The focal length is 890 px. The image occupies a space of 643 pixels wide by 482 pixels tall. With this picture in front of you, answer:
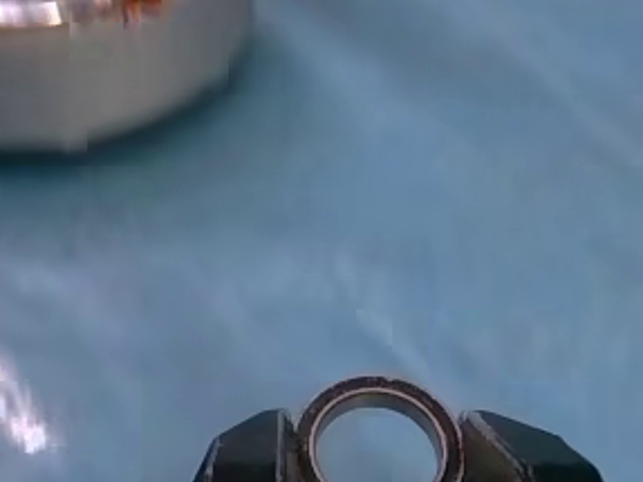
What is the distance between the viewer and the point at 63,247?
168 mm

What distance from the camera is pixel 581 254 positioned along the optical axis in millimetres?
169

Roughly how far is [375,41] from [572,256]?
0.245 feet

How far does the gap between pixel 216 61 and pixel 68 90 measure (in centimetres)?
3.2

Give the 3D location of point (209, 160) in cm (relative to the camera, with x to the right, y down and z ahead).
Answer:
(-2.3, -1.6, 18.4)

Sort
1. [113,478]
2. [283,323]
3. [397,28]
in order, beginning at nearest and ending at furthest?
1. [113,478]
2. [283,323]
3. [397,28]

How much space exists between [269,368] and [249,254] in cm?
2.6

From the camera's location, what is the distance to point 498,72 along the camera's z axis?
0.676 feet

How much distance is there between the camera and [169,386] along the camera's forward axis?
14.6 centimetres

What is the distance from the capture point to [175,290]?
0.161m

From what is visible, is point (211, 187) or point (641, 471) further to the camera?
point (211, 187)

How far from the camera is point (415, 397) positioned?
102 millimetres

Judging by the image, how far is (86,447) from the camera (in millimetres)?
138

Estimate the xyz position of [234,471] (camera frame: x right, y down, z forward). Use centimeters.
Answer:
(-0.8, 2.2, 8.0)

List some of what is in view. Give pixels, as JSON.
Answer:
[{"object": "small thin metal ring", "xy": [375, 453]}]

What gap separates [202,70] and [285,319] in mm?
58

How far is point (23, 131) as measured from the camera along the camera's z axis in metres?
0.172
